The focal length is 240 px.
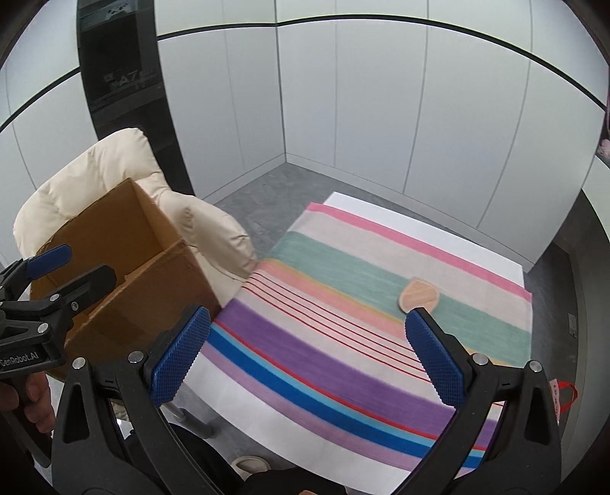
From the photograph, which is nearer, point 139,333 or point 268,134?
point 139,333

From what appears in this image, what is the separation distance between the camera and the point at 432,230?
492 millimetres

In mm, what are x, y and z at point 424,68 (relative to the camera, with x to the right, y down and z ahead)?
(524, -759, 728)

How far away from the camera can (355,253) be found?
17.83 inches

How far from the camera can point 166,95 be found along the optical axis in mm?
792

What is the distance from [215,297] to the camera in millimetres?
364

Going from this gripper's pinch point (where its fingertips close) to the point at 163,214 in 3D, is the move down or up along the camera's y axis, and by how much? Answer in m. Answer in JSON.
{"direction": "up", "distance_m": 0.073}

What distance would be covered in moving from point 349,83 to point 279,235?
88.5 cm

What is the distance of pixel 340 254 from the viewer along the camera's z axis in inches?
17.80

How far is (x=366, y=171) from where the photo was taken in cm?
130.9

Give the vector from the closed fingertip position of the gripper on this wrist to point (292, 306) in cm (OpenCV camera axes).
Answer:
(-2.2, 7.3, 24.7)

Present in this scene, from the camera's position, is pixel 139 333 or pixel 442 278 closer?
pixel 139 333

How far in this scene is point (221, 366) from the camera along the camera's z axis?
30.1cm

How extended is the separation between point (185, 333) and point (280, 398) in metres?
0.260

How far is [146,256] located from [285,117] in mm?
1318

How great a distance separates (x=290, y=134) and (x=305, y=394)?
155.7cm

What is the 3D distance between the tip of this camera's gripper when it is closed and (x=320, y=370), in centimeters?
22.8

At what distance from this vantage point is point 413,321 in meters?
0.097

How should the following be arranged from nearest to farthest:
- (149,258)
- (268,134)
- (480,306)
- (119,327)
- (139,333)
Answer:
(119,327)
(139,333)
(480,306)
(149,258)
(268,134)

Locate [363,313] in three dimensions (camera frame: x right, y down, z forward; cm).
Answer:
(9.3, 12.0, 36.2)

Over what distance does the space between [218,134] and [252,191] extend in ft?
1.413

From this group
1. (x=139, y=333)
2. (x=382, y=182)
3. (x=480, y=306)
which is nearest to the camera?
(x=139, y=333)

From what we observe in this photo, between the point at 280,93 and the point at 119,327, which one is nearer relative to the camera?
the point at 119,327

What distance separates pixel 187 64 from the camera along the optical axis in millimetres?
775

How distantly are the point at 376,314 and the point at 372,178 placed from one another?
1103 millimetres

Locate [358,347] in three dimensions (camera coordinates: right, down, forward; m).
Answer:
(0.078, 0.161, 0.322)

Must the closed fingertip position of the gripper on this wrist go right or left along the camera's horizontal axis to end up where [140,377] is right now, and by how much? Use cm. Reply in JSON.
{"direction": "left", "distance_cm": 5.5}
